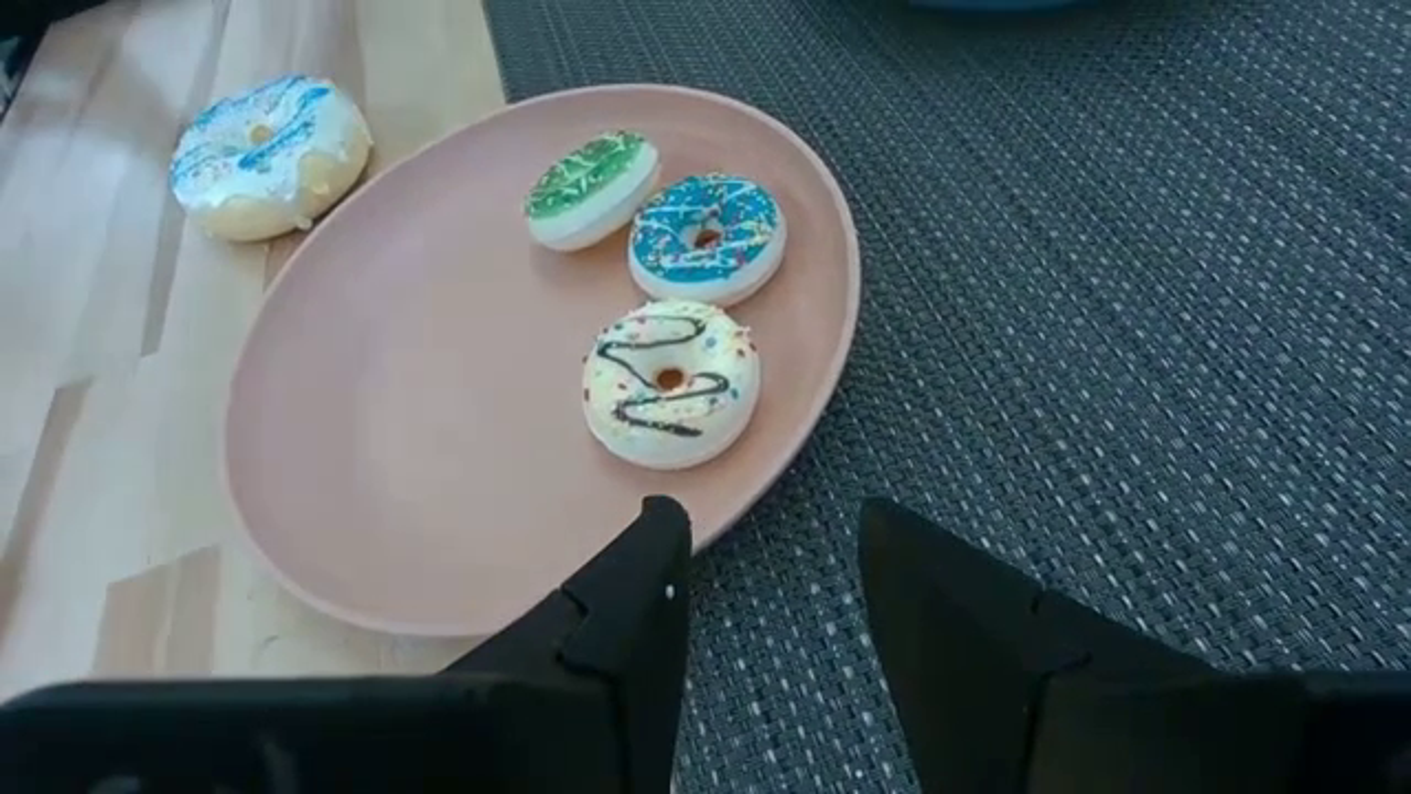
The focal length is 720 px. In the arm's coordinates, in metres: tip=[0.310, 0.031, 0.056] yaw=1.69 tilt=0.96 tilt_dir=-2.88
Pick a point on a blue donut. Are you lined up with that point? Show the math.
Blue donut: at (706, 237)
Spot straight below the gripper: (815, 645)
Offset right in the image ≈ -0.022 m
Offset up in the image ≈ 0.117 m
Image right, in the arm's axes = (cos(yaw), sin(yaw)) = (cos(1.69), sin(1.69)) = (-0.119, 0.993)
Image up, in the arm's axes = (-sin(yaw), cos(yaw)) = (-0.993, -0.119)
Move = offset right × image right + offset up × image up = -0.022 × (-0.119, 0.993) + 0.117 × (-0.993, -0.119) = (-0.114, -0.036) m
New position = tip + move = (0.310, 0.031) + (-0.114, -0.036) = (0.196, -0.005) m
Length of the move = √((-0.114)² + (-0.036)²) = 0.120 m
Lined up (within 0.02 m)? 0.120 ≥ 0.02, so no
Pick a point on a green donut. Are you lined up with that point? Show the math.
Green donut: at (589, 186)
Spot straight below the gripper: (815, 645)
Offset right in the image ≈ -0.057 m
Offset up in the image ≈ 0.134 m
Image right, in the arm's axes = (cos(yaw), sin(yaw)) = (cos(1.69), sin(1.69)) = (-0.119, 0.993)
Image up, in the arm's axes = (-sin(yaw), cos(yaw)) = (-0.993, -0.119)
Move = offset right × image right + offset up × image up = -0.057 × (-0.119, 0.993) + 0.134 × (-0.993, -0.119) = (-0.126, -0.073) m
New position = tip + move = (0.310, 0.031) + (-0.126, -0.073) = (0.184, -0.042) m
Length of the move = √((-0.126)² + (-0.073)²) = 0.146 m
Lined up (within 0.02 m)? 0.146 ≥ 0.02, so no
